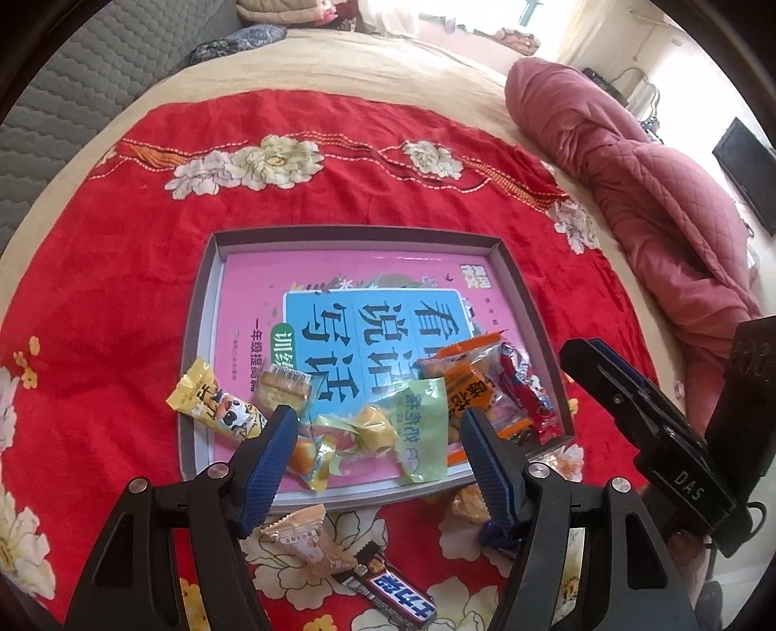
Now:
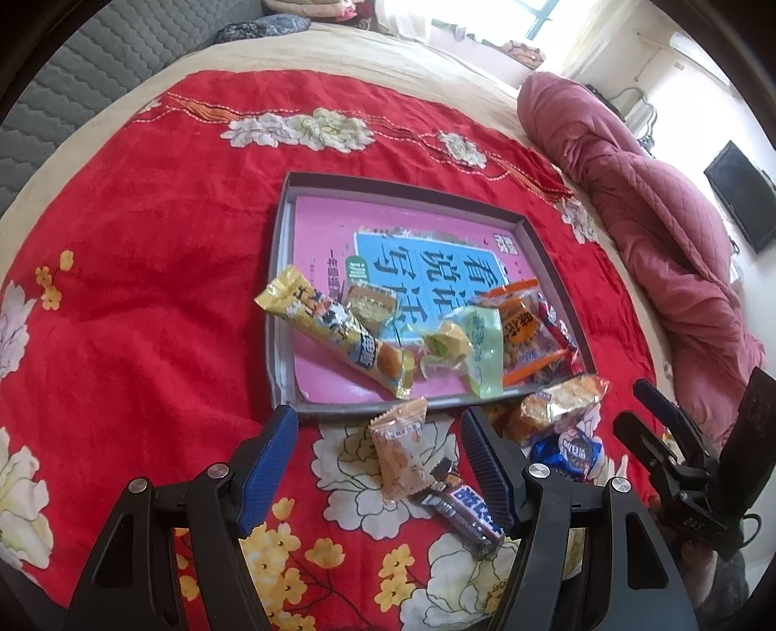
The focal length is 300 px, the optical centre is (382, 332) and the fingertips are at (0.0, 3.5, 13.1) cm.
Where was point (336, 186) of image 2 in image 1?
[267, 238]
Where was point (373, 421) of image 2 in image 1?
[267, 527]
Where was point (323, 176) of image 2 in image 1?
[249, 231]
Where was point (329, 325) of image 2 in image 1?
[230, 427]
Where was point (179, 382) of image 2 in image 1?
[123, 467]
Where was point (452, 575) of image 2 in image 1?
out of view
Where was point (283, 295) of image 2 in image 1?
[190, 394]
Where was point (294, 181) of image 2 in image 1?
[221, 241]
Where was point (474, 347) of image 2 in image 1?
[405, 430]
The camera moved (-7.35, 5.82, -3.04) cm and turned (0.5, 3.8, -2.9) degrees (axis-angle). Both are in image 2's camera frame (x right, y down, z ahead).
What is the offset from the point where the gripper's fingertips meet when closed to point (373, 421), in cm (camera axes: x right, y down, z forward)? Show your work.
In image 1: (267, 527)
Lens distortion: too large to triangulate
Depth ≈ 15.7 cm
Right of the camera = (x - centre x) * depth / focal length = (373 - 382) * 15.7 / 300 = -0.5 cm
Down from the camera = (y - centre y) * depth / focal length = (421 - 332) * 15.7 / 300 = 4.7 cm
Offset = (right, down, depth) - fingertips = (-0.5, 4.7, 15.7) - (0.0, 3.5, 13.1) = (-0.5, 1.2, 2.6) cm
Between the fingers? no
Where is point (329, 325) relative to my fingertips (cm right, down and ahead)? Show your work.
In image 1: (230, 427)
Lens distortion: too large to triangulate
Depth ≈ 18.4 cm
Right of the camera = (x - centre x) * depth / focal length = (329 - 382) * 18.4 / 300 = -3.3 cm
Down from the camera = (y - centre y) * depth / focal length = (325 - 332) * 18.4 / 300 = -0.4 cm
Offset = (right, down, depth) - fingertips = (-3.3, -0.4, 18.4) - (0.0, 3.5, 13.1) = (-3.3, -3.9, 5.3) cm
Between the fingers? no
